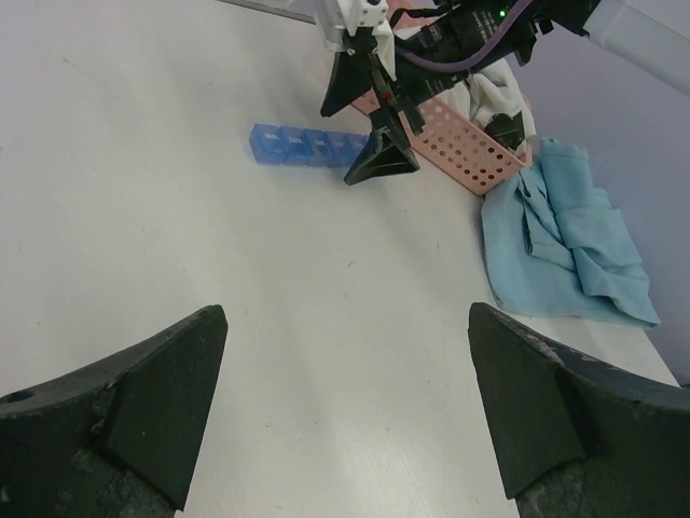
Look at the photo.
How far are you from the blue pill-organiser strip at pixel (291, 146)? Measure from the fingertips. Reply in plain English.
Straight-line range from the fingertips to the blue pill-organiser strip at pixel (291, 146): 319 millimeters.
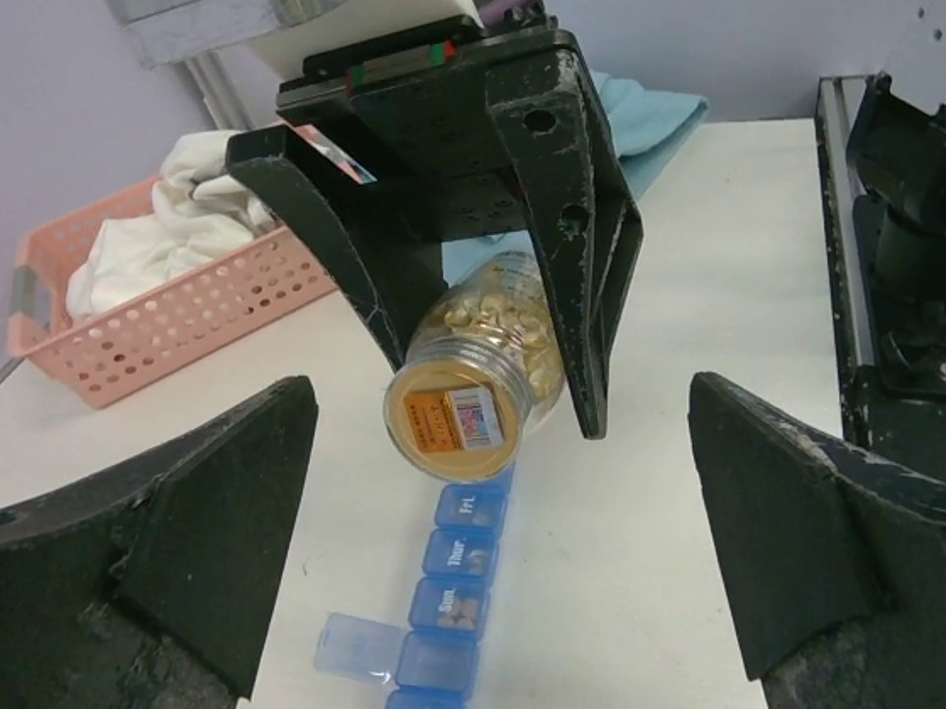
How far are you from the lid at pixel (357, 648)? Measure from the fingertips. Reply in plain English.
Straight-line range from the fingertips to the lid at pixel (357, 648): 249 millimeters.
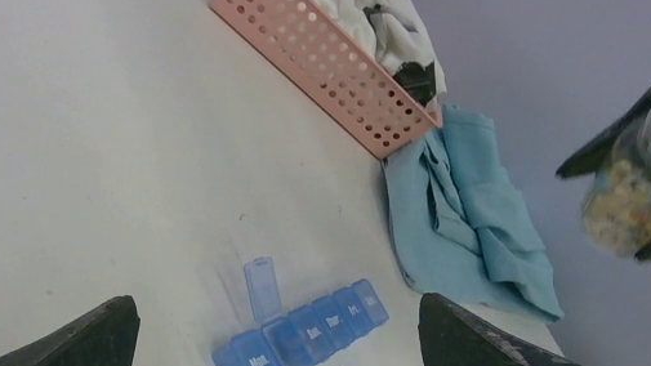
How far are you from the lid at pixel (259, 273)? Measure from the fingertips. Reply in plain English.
Straight-line range from the fingertips to the lid at pixel (259, 273): 173 millimeters.
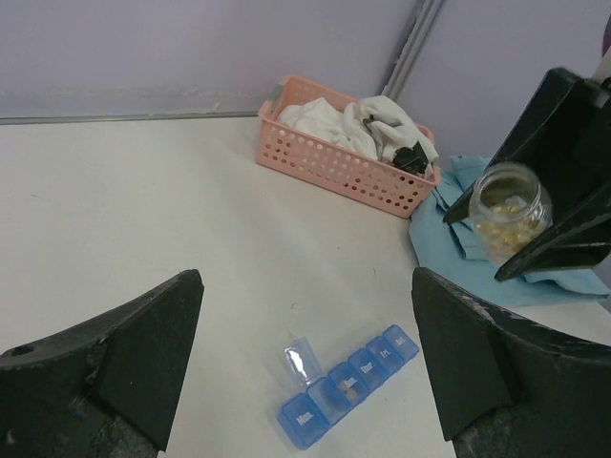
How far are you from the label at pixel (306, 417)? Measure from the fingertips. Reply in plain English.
Straight-line range from the fingertips to the label at pixel (306, 417): 216 millimeters.
